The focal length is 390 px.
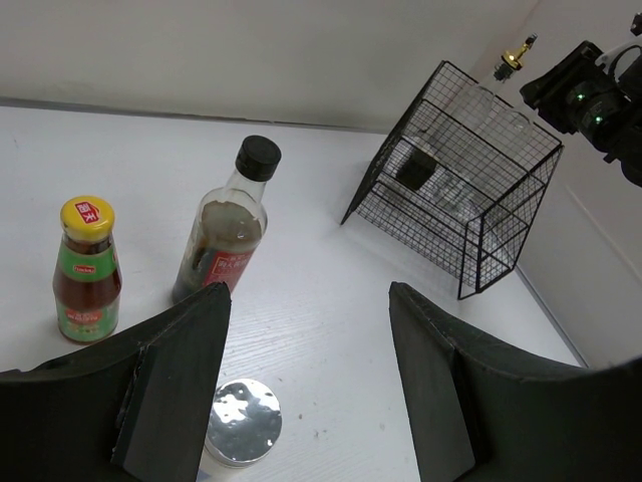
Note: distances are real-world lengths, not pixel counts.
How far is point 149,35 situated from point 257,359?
46.2 cm

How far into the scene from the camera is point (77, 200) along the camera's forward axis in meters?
0.27

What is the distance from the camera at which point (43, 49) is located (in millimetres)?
498

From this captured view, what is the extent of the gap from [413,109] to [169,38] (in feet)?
1.25

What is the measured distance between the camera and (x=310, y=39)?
0.65 meters

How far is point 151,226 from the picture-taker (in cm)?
50.1

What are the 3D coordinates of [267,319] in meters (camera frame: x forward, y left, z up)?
(0.496, 0.071, -0.092)

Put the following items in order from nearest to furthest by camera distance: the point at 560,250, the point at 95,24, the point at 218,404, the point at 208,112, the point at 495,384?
the point at 495,384
the point at 218,404
the point at 95,24
the point at 208,112
the point at 560,250

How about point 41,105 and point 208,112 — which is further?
point 208,112

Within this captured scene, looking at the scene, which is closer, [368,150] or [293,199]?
[293,199]

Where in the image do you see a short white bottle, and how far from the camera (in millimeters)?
[243, 422], 272 millimeters

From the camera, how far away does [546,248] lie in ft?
2.75

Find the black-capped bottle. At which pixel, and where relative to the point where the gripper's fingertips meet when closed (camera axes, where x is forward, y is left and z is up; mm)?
(226, 235), offset (189, 78, 26)

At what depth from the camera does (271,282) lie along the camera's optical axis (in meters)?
0.53

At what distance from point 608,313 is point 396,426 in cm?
54.1

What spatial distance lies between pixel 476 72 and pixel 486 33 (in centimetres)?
10.4

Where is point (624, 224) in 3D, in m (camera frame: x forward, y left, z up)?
(0.717, -0.555, 0.041)

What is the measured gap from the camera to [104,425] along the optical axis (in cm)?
6.6

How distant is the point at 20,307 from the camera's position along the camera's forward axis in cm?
38.5

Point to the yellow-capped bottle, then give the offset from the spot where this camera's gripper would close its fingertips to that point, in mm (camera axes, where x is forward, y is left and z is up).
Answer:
(84, 271), offset (147, 176, -3)
